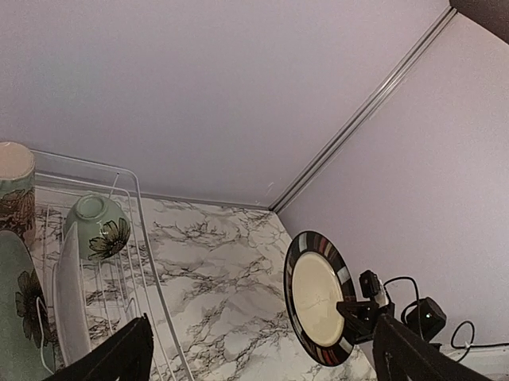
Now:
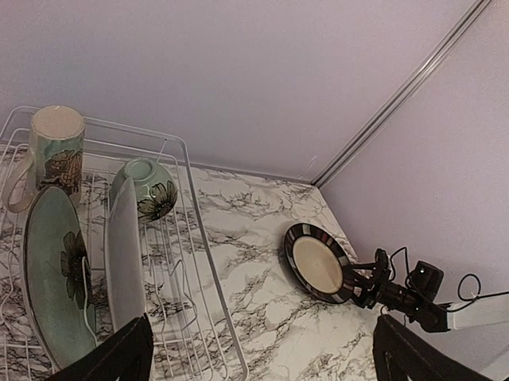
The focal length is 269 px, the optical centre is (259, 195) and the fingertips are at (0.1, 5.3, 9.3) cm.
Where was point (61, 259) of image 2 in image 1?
[16, 300]
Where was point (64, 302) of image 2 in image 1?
[21, 341]
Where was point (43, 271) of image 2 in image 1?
[0, 311]
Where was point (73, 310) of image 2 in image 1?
[31, 349]
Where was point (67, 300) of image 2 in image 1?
[25, 339]
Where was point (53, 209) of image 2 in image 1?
[6, 252]
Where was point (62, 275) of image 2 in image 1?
[18, 316]
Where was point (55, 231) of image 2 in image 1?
[9, 272]
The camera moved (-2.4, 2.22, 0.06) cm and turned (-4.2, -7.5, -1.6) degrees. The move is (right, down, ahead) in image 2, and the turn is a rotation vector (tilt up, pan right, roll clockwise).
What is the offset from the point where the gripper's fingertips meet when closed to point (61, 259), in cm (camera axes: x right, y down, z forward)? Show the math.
In image 1: (16, 300)
Lens distortion: too large to triangulate
Estimated depth: about 23.9 cm
Right of the camera: about -22.1 cm
Down from the camera: about 7.2 cm
Offset = (right, down, depth) - fingertips = (-22.1, 7.2, 23.9) - (0.1, 5.3, 9.3) = (-22.2, 1.9, 14.6) cm
Between the fingers? no
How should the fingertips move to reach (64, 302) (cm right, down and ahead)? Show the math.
In image 1: (21, 341)
Lens distortion: too large to triangulate
Estimated depth: about 21.5 cm
Right of the camera: about -20.5 cm
Down from the camera: about 11.2 cm
Offset = (right, down, depth) - fingertips = (-20.5, 11.2, 21.5) - (0.1, 5.3, 9.3) = (-20.6, 5.9, 12.2) cm
Between the fingers? no
